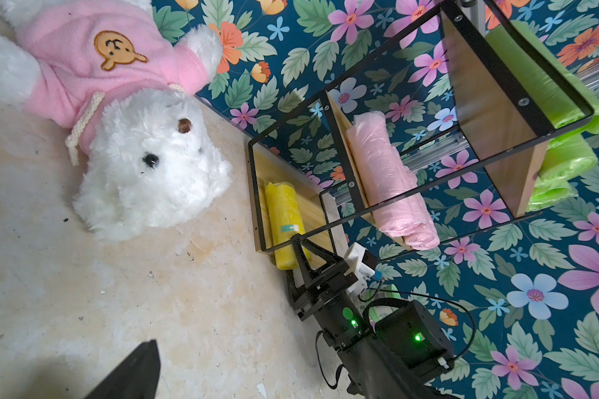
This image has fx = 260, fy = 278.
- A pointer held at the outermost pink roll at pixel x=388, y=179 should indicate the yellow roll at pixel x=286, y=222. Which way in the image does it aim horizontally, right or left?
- left
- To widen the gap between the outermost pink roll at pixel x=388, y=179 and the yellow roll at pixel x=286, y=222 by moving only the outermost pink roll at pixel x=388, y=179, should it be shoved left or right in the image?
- right
